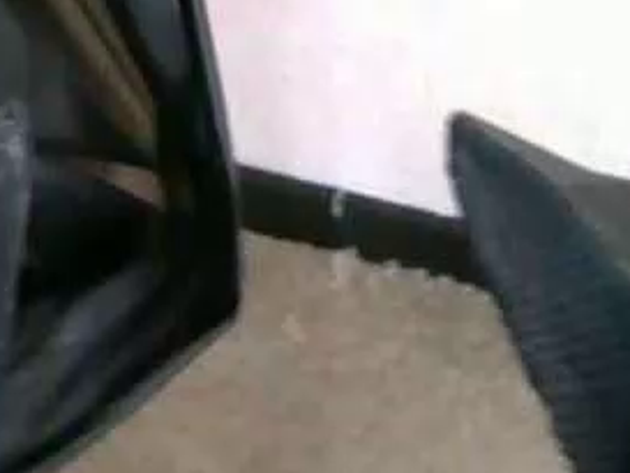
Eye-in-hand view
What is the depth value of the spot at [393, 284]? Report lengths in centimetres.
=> 63.6 centimetres
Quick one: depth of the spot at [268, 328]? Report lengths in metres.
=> 0.605 metres
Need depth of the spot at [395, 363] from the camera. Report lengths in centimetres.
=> 60.6 centimetres
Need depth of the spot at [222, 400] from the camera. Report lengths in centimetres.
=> 57.3 centimetres
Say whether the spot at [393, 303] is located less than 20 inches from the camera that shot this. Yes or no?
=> No
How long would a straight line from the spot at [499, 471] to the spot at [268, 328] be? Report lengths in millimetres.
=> 178 millimetres
